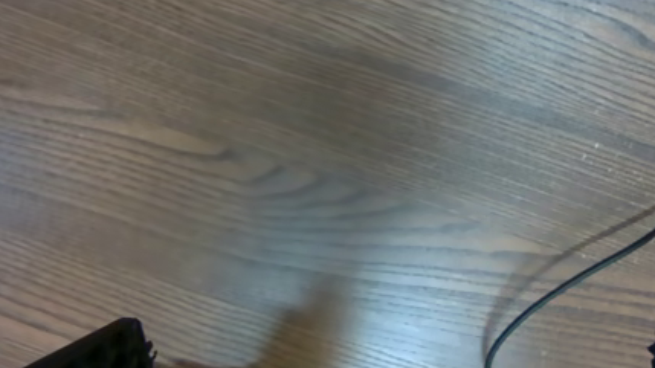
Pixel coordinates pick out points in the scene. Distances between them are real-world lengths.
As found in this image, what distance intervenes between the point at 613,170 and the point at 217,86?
277 mm

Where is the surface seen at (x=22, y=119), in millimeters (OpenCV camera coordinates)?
(-221, -47, 389)

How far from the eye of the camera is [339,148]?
0.348 meters

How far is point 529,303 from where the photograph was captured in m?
0.352

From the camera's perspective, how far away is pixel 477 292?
1.173 feet

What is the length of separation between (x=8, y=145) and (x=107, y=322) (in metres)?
0.155

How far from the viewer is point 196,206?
38.1cm

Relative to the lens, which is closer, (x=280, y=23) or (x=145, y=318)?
(x=280, y=23)

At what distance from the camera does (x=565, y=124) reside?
314mm

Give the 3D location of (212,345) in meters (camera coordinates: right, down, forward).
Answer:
(-0.090, 0.129, 0.412)

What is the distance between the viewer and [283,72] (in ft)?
1.120

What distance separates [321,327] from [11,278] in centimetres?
25.2

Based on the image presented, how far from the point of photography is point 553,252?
339 millimetres

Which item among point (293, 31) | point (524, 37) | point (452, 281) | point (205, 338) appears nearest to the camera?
point (524, 37)

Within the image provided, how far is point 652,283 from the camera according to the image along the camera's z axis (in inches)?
13.02

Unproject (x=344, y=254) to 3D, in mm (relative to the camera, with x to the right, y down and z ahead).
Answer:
(13, 52, 369)

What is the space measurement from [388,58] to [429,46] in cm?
2.8

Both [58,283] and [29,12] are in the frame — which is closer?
[29,12]

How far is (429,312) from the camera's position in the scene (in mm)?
369

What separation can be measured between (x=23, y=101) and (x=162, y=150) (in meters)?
0.107

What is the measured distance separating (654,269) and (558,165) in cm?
10.6

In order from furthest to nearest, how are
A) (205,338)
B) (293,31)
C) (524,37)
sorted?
(205,338), (293,31), (524,37)

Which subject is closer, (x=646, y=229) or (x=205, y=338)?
(x=646, y=229)
